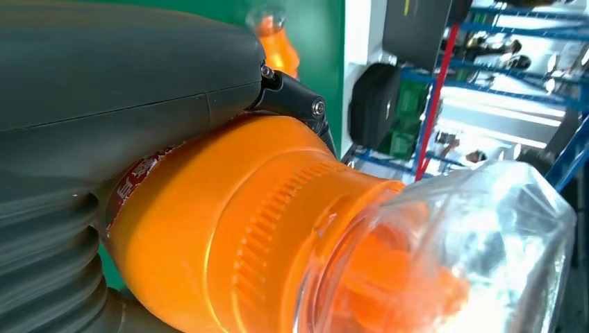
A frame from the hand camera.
Report the depth value at the spot at (247, 21).
Answer:
18.6 in.
